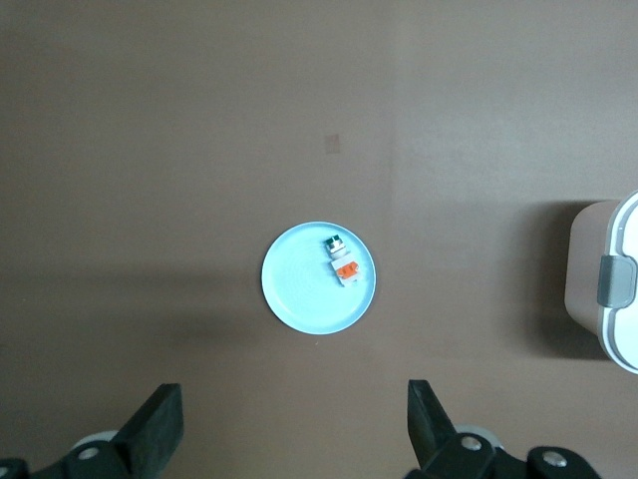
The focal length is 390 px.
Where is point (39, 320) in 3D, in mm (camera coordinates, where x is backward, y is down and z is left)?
(-670, 135, 496)

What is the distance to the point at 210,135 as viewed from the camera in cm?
61.8

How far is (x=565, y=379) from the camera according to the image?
2.072ft

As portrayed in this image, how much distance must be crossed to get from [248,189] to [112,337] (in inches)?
13.95

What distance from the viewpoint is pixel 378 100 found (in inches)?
23.54

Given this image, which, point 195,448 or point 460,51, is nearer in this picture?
point 460,51

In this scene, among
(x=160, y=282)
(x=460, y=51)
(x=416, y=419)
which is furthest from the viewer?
(x=160, y=282)

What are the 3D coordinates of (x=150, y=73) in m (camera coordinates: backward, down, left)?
(-0.612, -0.271, 0.276)

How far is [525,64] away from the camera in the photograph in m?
0.581

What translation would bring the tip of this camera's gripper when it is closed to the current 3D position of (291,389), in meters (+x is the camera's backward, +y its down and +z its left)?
(-0.495, 0.187, 0.043)

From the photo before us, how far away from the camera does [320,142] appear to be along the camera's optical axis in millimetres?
610

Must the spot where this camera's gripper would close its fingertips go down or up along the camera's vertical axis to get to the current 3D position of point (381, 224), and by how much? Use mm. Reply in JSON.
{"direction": "up", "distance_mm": 93}

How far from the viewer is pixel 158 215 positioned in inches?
25.08

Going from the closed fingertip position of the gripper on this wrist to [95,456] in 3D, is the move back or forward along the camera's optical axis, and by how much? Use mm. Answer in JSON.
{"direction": "back", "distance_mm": 63}

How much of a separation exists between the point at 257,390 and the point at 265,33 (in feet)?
1.912

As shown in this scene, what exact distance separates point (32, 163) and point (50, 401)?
420 millimetres

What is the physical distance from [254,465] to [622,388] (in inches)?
24.91

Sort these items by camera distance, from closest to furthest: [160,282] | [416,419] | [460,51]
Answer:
[416,419] → [460,51] → [160,282]

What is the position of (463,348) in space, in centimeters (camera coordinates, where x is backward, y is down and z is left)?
(-63.5, 17.3, -23.1)

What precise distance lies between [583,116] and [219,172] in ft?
1.874

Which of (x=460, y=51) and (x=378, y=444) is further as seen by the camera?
(x=378, y=444)

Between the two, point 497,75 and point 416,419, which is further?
point 497,75

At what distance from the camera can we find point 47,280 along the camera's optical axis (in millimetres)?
661

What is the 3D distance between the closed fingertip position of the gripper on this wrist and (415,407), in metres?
0.052

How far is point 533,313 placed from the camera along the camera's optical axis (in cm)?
62.2

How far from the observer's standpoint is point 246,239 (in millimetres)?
634

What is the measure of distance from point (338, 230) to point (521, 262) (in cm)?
29.8
